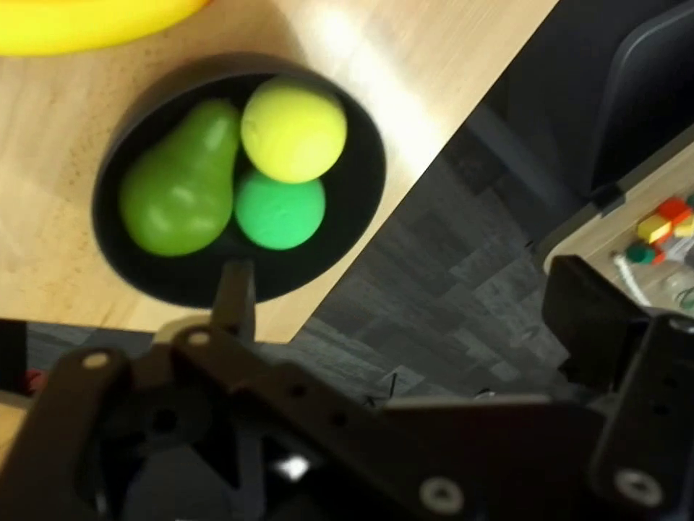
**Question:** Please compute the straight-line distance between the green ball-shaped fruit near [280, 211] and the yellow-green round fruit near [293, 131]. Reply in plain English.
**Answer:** From the green ball-shaped fruit near [280, 211] to the yellow-green round fruit near [293, 131] it is 5.9 cm.

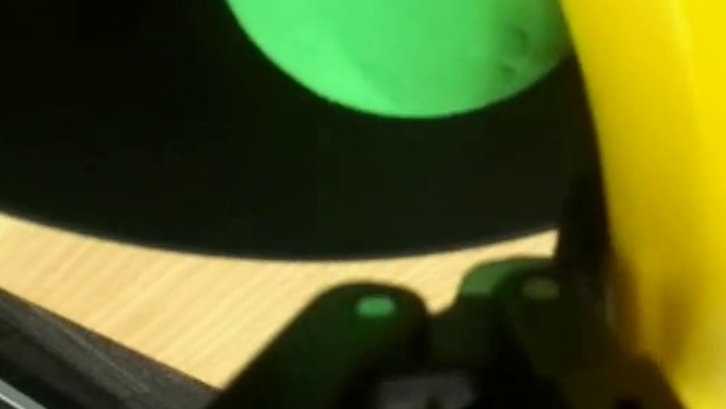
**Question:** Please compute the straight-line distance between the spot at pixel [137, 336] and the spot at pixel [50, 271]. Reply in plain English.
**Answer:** From the spot at pixel [137, 336] to the spot at pixel [50, 271] it is 3.3 cm.

